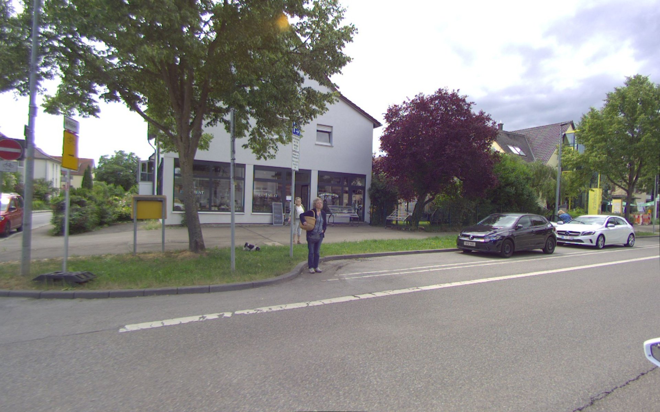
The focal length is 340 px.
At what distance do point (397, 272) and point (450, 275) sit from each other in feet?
3.76

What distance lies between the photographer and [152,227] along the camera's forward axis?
14.9 m

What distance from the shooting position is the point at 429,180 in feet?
66.0

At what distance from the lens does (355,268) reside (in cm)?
818

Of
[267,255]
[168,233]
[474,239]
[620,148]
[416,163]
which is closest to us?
[267,255]

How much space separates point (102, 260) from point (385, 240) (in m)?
8.81

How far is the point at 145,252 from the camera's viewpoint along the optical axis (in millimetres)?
8832

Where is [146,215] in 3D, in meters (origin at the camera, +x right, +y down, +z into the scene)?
(-4.83, 0.16, 8.81)

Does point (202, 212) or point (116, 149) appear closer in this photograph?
point (202, 212)

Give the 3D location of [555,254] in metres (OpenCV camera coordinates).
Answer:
(7.56, 1.50, 11.49)

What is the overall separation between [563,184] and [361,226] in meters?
16.4

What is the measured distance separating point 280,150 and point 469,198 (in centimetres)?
1264

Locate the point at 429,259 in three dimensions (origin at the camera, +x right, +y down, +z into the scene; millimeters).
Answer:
(2836, 1427, 9899)

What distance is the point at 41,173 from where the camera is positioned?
63.2m

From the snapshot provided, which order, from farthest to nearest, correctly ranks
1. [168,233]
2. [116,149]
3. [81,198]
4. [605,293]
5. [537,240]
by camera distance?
1. [116,149]
2. [81,198]
3. [168,233]
4. [537,240]
5. [605,293]

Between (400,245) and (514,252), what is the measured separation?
157 inches

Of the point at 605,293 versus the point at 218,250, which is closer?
the point at 605,293

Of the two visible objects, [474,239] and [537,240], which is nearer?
[474,239]

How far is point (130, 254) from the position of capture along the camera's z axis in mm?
8367

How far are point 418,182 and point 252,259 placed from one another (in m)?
13.8

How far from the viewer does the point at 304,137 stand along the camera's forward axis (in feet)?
63.1

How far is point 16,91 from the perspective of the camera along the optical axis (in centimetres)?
716

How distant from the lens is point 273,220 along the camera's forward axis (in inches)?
719
